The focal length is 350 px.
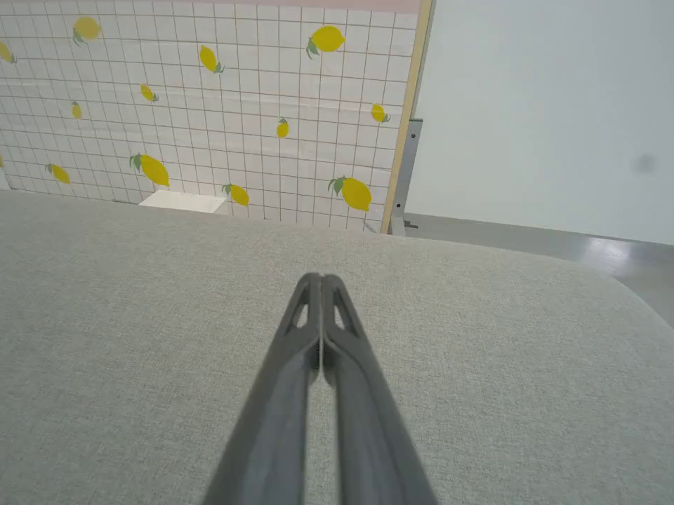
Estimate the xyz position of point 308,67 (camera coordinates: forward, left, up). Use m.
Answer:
(0.779, 0.065, 0.423)

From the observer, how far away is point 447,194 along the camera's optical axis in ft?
3.555

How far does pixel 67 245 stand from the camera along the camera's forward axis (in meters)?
0.359

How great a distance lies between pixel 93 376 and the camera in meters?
0.230

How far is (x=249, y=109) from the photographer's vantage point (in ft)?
2.765

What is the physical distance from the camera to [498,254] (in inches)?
17.49

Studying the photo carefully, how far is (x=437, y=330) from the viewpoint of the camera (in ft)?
1.003

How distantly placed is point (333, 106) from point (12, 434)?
0.803 meters

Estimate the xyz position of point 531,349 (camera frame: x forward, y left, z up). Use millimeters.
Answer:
(300, -162, -81)

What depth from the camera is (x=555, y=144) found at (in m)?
0.974

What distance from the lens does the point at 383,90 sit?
0.789m

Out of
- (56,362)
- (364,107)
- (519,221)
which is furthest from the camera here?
(519,221)

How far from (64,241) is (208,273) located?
187mm

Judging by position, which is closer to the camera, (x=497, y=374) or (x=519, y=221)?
(x=497, y=374)

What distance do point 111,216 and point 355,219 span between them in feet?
2.126

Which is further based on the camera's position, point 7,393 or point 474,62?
point 474,62

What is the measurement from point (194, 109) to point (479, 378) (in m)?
0.886

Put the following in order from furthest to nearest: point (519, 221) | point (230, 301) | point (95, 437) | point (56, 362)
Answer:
point (519, 221) > point (230, 301) > point (56, 362) > point (95, 437)

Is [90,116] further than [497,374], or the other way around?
[90,116]

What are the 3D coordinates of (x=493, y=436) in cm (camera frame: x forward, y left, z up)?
(23.2, -10.2, -12.1)

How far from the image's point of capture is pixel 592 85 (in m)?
0.886

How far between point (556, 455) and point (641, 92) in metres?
1.045

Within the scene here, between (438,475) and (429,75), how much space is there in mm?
933
